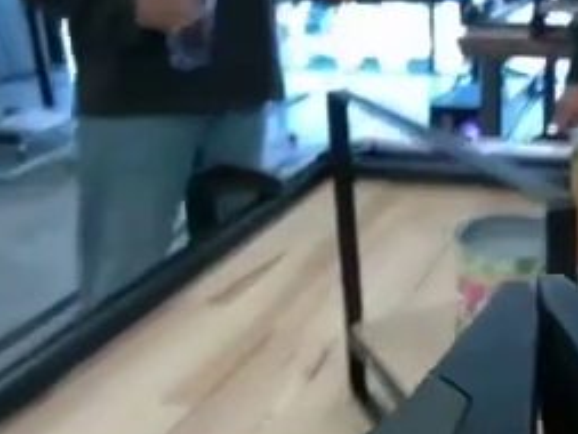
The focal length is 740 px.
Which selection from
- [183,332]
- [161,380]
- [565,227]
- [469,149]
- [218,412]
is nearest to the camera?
[565,227]

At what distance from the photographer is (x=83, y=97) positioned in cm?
116.1

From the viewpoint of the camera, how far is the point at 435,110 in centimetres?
263.6

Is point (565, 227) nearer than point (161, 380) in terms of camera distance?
Yes

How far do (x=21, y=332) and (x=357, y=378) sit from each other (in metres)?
2.089

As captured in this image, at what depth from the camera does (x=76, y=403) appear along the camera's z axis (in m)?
0.467

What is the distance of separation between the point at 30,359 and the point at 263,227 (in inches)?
10.16

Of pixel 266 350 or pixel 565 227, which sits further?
pixel 266 350

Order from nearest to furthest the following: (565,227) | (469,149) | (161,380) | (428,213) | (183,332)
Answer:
(565,227)
(469,149)
(161,380)
(183,332)
(428,213)

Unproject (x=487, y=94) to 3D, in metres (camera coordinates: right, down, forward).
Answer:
(0.554, -0.343, 2.006)

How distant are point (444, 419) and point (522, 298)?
0.034 m

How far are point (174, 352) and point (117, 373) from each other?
0.117 feet

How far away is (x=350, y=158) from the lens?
1.291 ft

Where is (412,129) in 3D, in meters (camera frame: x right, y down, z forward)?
(0.049, -0.035, 0.290)

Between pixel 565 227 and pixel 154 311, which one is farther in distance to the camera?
pixel 154 311

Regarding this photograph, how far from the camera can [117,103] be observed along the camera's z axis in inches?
44.84

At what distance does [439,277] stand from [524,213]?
0.579ft

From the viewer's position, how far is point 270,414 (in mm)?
430

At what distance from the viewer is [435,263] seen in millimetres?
590

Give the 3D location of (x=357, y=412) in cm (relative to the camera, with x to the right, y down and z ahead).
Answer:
(4.0, 10.9, 42.0)

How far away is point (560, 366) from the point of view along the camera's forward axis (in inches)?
3.24

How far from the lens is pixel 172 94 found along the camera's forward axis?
3.736 feet

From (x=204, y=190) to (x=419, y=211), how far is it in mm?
208
